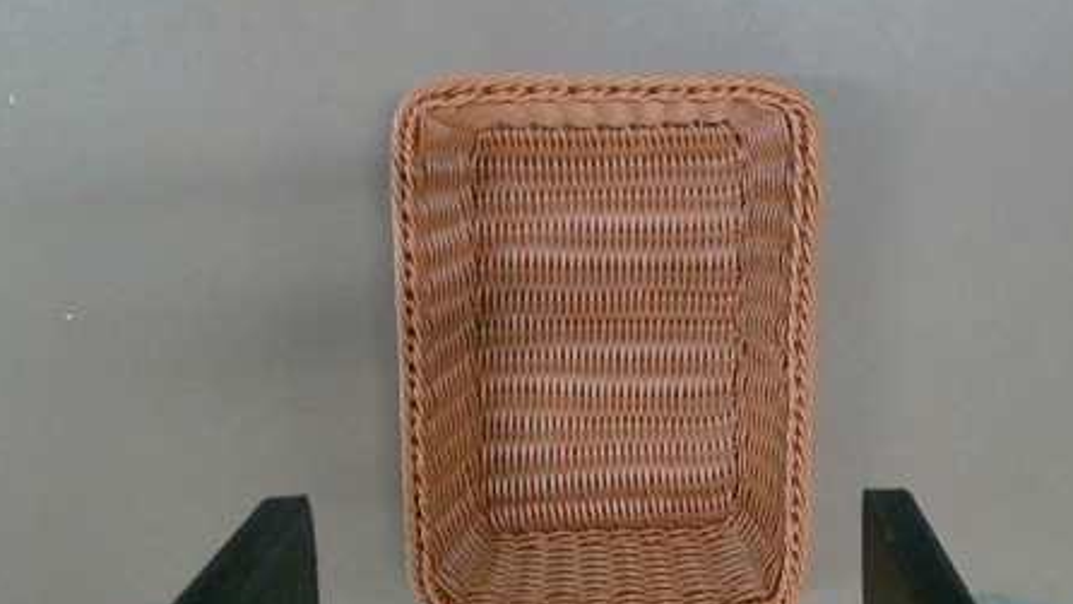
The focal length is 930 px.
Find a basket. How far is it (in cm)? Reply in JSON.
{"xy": [605, 237], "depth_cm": 59.3}
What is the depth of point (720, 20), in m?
0.576
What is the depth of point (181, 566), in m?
0.636
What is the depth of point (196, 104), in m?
0.586
